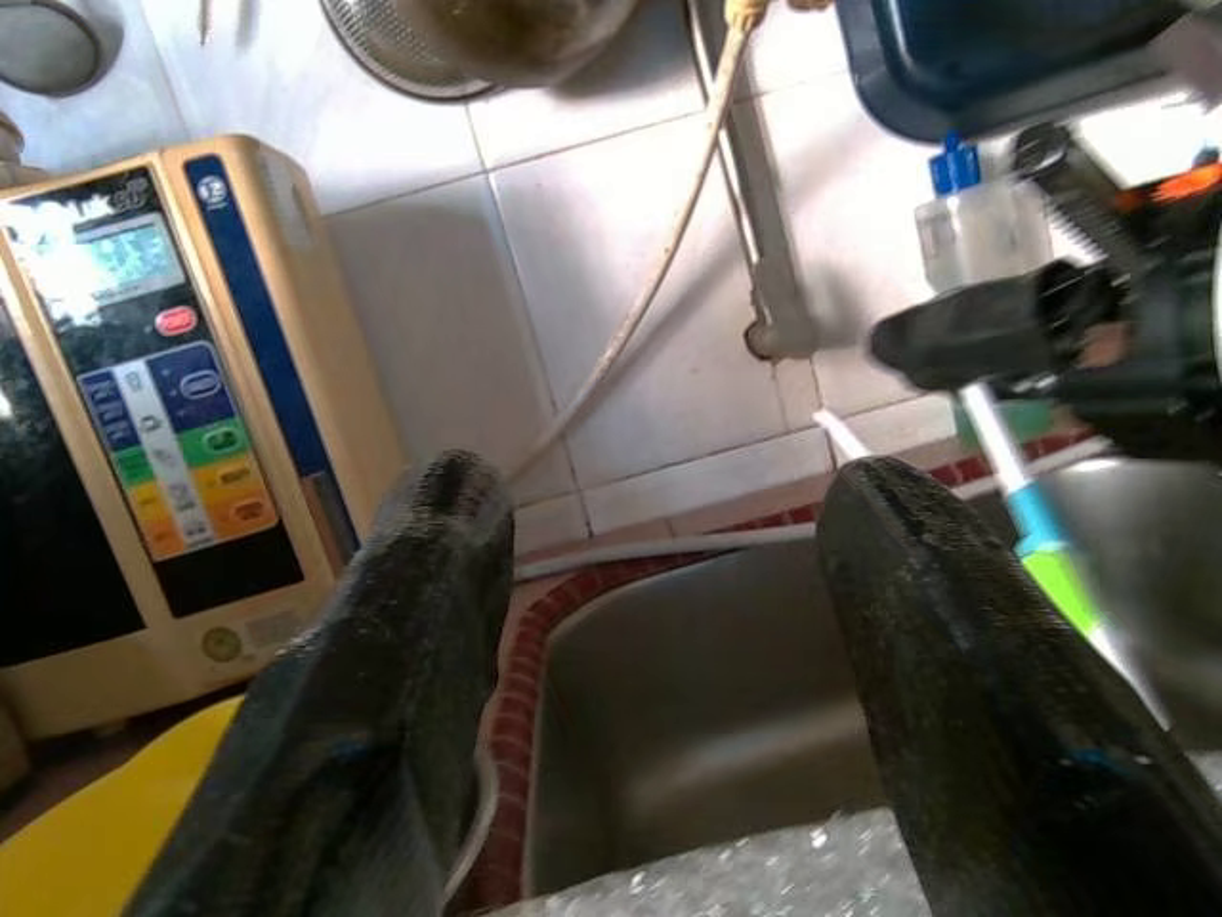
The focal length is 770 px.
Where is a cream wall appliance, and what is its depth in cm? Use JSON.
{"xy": [201, 453], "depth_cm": 38.9}
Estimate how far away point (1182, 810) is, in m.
0.054
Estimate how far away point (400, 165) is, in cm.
54.4
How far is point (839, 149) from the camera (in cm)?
55.4
